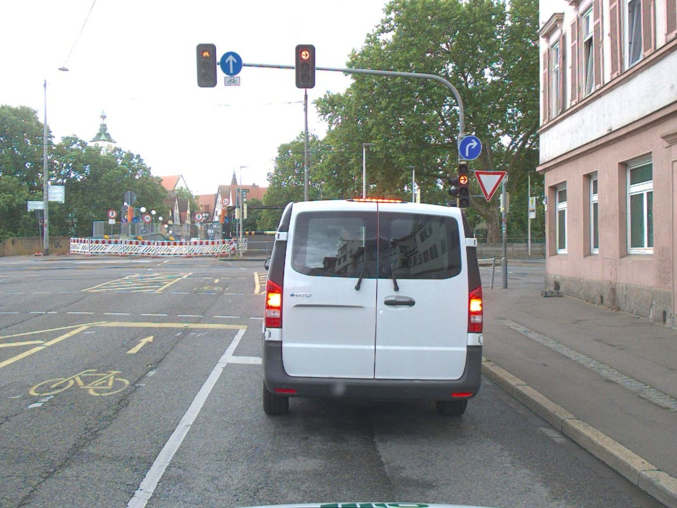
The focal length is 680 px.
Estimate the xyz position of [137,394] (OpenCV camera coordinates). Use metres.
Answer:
(-2.05, 1.37, 6.98)

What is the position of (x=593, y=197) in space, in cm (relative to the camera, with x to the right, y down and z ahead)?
(606, -127, 1621)

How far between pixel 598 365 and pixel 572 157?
9379mm

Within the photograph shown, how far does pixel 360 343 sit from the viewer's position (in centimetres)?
546

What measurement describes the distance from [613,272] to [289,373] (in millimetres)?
11089

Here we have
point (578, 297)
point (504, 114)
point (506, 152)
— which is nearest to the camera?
point (578, 297)

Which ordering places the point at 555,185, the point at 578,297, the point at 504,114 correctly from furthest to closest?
the point at 504,114
the point at 555,185
the point at 578,297

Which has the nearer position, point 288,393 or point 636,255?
point 288,393

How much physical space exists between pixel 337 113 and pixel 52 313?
3608 cm

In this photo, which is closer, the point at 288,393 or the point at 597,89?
the point at 288,393

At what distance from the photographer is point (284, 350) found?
541cm

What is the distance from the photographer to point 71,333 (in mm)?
10690

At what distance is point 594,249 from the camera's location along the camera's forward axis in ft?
53.2

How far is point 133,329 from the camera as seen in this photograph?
37.3 ft

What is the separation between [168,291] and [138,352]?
9313mm

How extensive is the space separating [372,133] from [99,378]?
36.4 metres

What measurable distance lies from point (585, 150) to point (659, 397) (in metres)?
9.82

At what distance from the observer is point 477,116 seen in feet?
143

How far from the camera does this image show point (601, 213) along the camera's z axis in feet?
49.7

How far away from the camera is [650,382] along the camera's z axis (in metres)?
7.61

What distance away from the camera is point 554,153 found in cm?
1832

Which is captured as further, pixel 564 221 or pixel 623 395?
pixel 564 221

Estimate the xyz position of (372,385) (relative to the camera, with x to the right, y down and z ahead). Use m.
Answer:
(0.27, 0.97, 5.32)
